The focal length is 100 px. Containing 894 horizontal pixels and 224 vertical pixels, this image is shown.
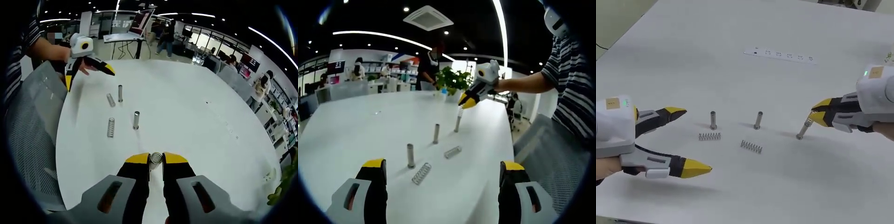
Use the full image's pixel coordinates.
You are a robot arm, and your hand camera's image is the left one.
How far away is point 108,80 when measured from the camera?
384mm

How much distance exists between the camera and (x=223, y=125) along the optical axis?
333 mm

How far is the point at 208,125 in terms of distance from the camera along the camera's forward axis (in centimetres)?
31.5

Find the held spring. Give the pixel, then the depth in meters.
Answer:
(156, 159), 0.113 meters

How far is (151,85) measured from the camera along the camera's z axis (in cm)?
41.2

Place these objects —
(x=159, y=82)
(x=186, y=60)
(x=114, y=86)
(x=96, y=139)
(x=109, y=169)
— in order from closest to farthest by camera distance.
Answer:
(x=109, y=169)
(x=96, y=139)
(x=114, y=86)
(x=159, y=82)
(x=186, y=60)

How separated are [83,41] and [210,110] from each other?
1.783ft

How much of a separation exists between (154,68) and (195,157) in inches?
20.56

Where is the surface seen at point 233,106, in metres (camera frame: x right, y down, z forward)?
(0.520, -0.023, 0.479)

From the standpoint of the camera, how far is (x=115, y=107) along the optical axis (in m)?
0.289

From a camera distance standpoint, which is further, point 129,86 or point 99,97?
point 129,86

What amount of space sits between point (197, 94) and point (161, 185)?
1.391ft

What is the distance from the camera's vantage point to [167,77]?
0.507 metres

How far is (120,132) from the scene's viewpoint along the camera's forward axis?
0.236m

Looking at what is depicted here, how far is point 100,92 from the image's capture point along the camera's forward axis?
32.5 cm

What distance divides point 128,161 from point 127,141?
14.7 cm

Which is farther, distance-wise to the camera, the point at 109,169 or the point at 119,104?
the point at 119,104

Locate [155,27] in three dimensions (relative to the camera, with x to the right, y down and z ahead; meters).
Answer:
(0.147, -4.265, 3.795)
